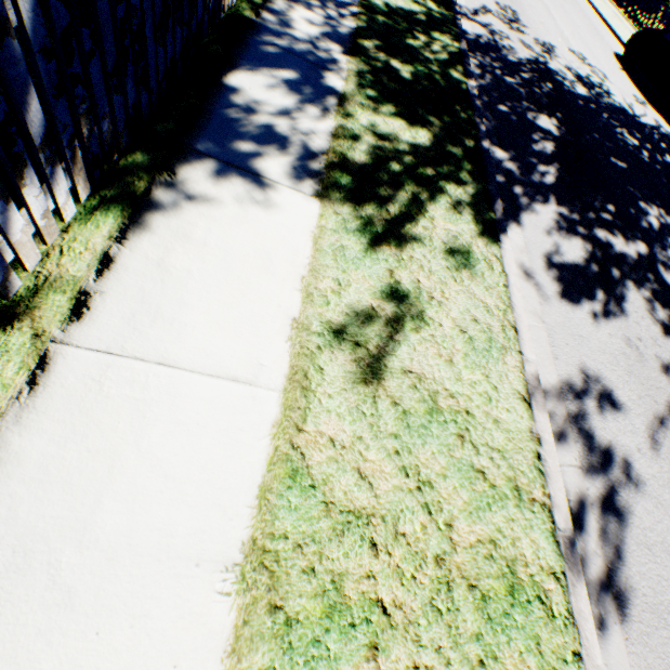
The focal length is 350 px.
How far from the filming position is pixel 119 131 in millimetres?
2391

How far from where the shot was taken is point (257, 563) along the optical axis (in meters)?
1.61

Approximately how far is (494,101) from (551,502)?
6366 mm

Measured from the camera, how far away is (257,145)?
9.87 feet

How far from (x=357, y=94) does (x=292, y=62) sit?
2.61 ft

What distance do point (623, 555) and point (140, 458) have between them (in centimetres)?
329

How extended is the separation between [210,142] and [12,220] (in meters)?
1.64

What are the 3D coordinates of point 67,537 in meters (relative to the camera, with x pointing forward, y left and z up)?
(1.43, 1.10, -0.83)

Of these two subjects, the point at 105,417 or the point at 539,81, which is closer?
the point at 105,417

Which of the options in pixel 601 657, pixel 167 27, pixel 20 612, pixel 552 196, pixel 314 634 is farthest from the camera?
pixel 552 196

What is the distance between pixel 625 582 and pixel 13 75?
4446 mm

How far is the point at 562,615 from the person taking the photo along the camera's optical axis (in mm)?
1997

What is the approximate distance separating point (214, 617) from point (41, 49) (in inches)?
102

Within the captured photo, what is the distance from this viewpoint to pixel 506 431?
2489mm

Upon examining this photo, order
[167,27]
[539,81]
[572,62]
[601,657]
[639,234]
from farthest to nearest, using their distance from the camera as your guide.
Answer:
[572,62], [539,81], [639,234], [167,27], [601,657]

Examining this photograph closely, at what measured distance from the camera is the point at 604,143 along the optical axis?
6.97 m

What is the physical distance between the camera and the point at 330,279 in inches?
101

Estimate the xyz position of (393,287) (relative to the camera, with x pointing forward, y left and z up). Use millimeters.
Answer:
(2773, -468, 381)

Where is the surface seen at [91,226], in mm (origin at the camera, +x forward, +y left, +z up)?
(2100, 1469, 653)

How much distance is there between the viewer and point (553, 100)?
713 centimetres

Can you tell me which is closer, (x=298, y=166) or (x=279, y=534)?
(x=279, y=534)

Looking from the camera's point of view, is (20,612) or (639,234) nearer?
(20,612)

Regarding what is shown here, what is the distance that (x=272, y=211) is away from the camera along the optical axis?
270 centimetres
